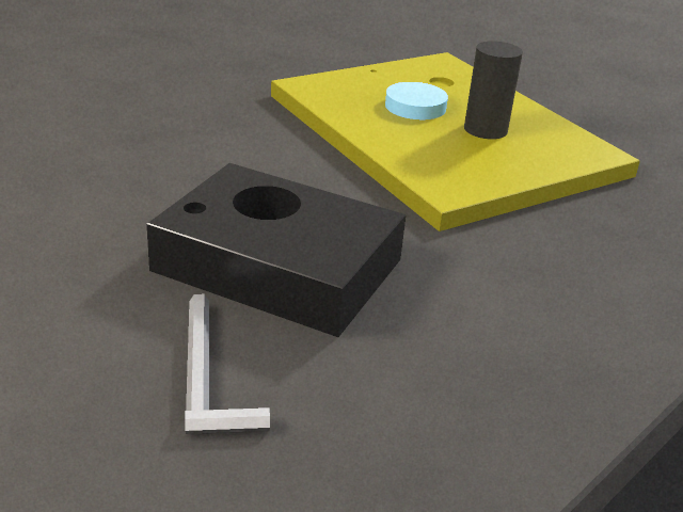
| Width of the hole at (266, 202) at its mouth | 1.4 inches |
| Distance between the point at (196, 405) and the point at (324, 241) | 4.3 inches |
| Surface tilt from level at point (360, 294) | 90 deg |
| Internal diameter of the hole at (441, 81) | 0.7 inches |
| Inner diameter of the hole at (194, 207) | 0.4 inches |
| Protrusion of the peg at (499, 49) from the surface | 2.2 inches |
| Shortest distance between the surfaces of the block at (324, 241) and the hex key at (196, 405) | 0.4 inches |
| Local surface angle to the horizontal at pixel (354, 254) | 0 deg |
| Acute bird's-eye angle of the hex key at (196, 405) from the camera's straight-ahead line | 10 deg |
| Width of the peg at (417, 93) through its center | 1.7 inches |
